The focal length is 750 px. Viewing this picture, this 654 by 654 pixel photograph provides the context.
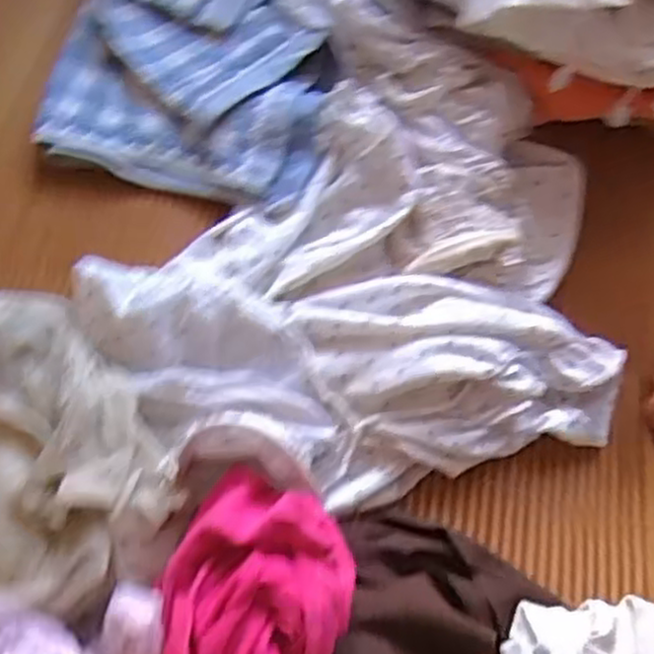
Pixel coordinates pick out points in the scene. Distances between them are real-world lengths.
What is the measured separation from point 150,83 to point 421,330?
0.324m

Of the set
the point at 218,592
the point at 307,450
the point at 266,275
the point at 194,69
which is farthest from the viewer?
the point at 194,69

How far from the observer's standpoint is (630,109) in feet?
1.970

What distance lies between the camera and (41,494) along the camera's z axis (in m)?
0.465

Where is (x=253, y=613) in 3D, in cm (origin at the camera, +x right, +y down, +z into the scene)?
(-4.3, 15.8, 43.0)

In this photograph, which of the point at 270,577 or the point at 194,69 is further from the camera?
the point at 194,69

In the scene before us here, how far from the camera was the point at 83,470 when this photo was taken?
47.2 centimetres

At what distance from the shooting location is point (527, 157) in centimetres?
63.6

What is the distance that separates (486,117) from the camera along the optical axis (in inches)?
23.99

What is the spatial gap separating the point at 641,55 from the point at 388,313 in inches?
10.25

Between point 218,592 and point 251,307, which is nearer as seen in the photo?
point 218,592

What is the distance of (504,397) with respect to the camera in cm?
53.5

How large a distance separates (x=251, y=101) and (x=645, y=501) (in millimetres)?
425

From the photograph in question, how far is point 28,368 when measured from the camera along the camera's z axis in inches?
19.48

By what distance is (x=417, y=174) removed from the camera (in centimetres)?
58.9

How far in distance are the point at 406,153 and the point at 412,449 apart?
0.222m

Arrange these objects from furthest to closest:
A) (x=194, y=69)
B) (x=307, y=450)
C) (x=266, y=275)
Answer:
(x=194, y=69)
(x=266, y=275)
(x=307, y=450)

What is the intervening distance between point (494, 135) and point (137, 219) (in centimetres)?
30.2

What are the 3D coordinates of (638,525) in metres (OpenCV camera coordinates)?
(0.212, 0.134, 0.558)

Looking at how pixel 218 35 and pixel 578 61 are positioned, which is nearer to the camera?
pixel 578 61

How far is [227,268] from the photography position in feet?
1.840

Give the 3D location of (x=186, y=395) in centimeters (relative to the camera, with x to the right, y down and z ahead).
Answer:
(-9.5, 4.5, 50.1)

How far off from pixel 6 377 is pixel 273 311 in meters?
0.191
